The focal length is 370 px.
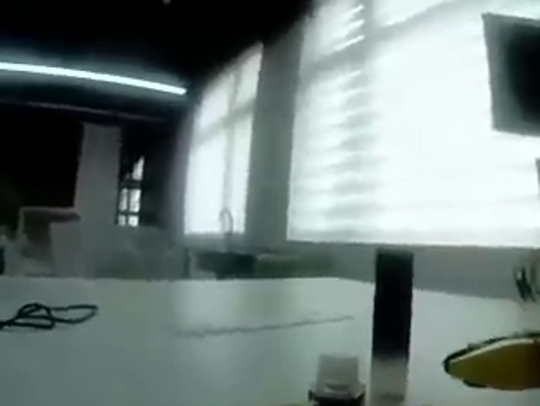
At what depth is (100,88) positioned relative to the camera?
4.24 m

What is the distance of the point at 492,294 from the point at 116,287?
1.24m

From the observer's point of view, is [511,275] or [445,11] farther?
[445,11]

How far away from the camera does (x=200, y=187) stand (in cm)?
388.5

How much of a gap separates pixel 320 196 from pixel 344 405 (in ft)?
6.64

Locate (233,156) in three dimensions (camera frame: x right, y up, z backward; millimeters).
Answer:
(-332, 419, -3275)

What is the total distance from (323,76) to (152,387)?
2296 millimetres

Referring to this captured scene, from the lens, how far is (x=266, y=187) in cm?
269.5

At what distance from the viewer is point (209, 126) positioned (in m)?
3.94

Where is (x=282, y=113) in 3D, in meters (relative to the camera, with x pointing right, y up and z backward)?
(0.073, 0.668, -2.681)

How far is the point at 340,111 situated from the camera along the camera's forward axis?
209.2 centimetres

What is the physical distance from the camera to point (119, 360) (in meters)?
0.32

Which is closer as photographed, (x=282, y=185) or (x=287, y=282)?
(x=287, y=282)

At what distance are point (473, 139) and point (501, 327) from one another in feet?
3.48

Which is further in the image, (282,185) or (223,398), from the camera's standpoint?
(282,185)

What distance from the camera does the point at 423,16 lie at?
162.2 cm

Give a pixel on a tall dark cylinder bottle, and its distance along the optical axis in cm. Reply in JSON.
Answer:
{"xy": [392, 320], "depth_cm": 25.3}

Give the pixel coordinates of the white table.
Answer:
[47,403]

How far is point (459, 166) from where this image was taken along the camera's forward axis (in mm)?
1350
